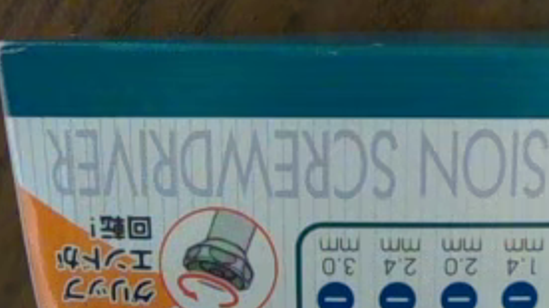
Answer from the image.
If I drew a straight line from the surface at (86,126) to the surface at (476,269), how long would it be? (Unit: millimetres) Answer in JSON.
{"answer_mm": 40}
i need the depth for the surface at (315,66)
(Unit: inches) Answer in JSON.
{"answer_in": 2.3}
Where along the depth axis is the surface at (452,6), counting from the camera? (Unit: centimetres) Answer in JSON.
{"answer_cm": 7.8}
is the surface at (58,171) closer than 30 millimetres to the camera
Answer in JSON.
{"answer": false}
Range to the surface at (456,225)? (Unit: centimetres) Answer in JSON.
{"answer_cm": 6.0}
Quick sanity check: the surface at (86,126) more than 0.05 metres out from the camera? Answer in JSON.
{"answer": true}
